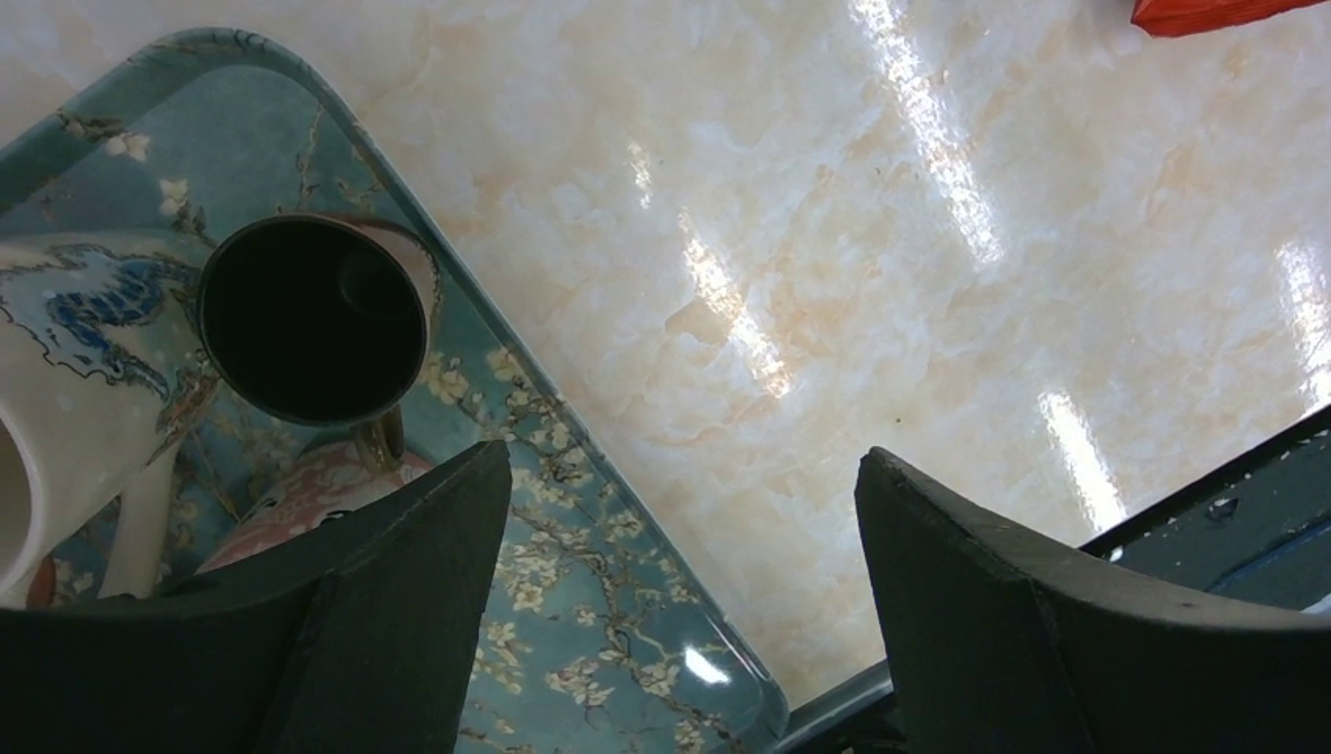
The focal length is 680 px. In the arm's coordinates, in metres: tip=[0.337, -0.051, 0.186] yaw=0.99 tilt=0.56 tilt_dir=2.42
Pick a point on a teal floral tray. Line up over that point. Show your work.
Teal floral tray: at (209, 140)
Where the gripper would land: (645, 306)
Gap right in the picture ≈ -0.170 m
Gap up in the picture ≈ 0.073 m
Picture right, in the arm's axes = (cos(yaw), sin(yaw)) = (cos(0.99), sin(0.99)) = (0.549, 0.836)
Picture up, in the arm's axes = (-sin(yaw), cos(yaw)) = (-0.836, 0.549)
Move = gap right * picture right + gap up * picture up = -0.170 * (0.549, 0.836) + 0.073 * (-0.836, 0.549) = (-0.154, -0.102) m
New position = tip + move = (0.337, -0.051) + (-0.154, -0.102) = (0.183, -0.153) m
Distance to move = sqrt((-0.154)^2 + (-0.102)^2) = 0.185 m
Already lined up (within 0.02 m)? 0.185 >= 0.02, so no
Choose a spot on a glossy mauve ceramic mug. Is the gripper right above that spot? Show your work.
Glossy mauve ceramic mug: at (330, 486)
Where the gripper would land: (645, 306)
Gap right in the picture ≈ -0.127 m
Gap up in the picture ≈ -0.057 m
Picture right, in the arm's axes = (cos(yaw), sin(yaw)) = (cos(0.99), sin(0.99)) = (0.549, 0.836)
Picture up, in the arm's axes = (-sin(yaw), cos(yaw)) = (-0.836, 0.549)
Move = gap right * picture right + gap up * picture up = -0.127 * (0.549, 0.836) + (-0.057) * (-0.836, 0.549) = (-0.022, -0.137) m
New position = tip + move = (0.337, -0.051) + (-0.022, -0.137) = (0.315, -0.188) m
Distance to move = sqrt((-0.022)^2 + (-0.137)^2) = 0.139 m
Lined up (within 0.02 m)? 0.139 >= 0.02, so no
